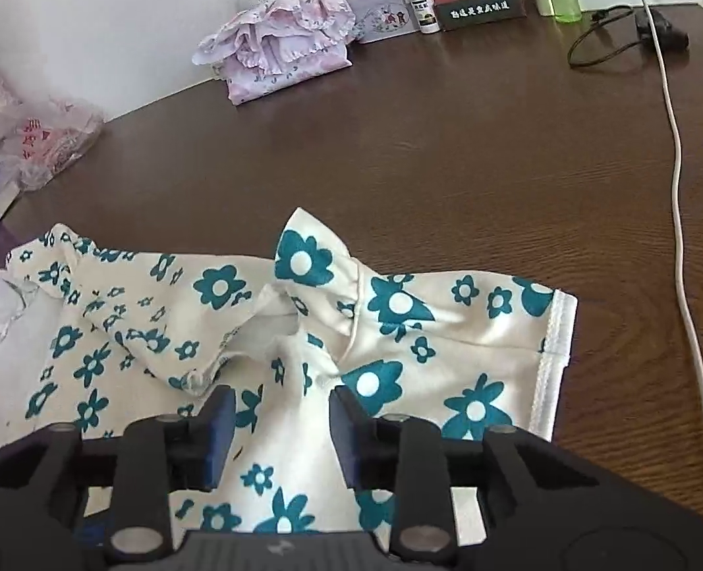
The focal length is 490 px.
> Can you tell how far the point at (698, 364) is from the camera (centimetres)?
17.0 cm.
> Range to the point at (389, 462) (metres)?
0.094 m.
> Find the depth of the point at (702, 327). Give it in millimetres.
181 mm.
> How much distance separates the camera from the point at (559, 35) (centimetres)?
43.5 cm.
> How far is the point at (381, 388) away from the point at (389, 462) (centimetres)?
12.0 cm.
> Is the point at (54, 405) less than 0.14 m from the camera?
No.
